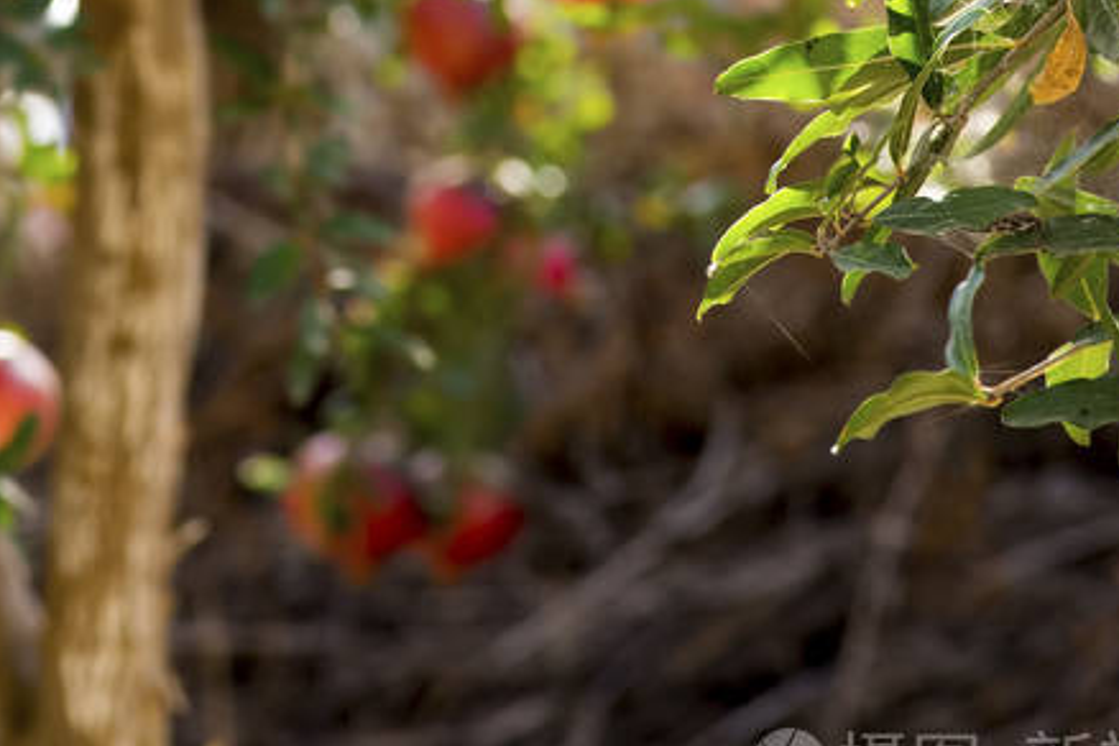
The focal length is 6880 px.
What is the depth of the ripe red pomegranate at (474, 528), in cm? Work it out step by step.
Endpoints: (508, 485), (442, 575)
Real size ≈ 7.2 cm
Size in pixels = sqrt((508 - 442)^2 + (575 - 485)^2) = 112 px
Distance from the camera = focal length * real size / size in pixels = 6880 * 7.2 / 112 = 442.3 cm
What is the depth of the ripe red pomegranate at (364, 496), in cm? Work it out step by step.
Endpoints: (288, 473), (424, 540)
Real size ≈ 9.6 cm
Size in pixels = sqrt((424 - 288)^2 + (540 - 473)^2) = 152 px
Distance from the camera = focal length * real size / size in pixels = 6880 * 9.6 / 152 = 434.5 cm
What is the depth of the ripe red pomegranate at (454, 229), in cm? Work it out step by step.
Endpoints: (408, 224), (499, 224)
Real size ≈ 6.0 cm
Size in pixels = 499 - 408 = 91 px
Distance from the camera = focal length * real size / size in pixels = 6880 * 6.0 / 91 = 453.6 cm
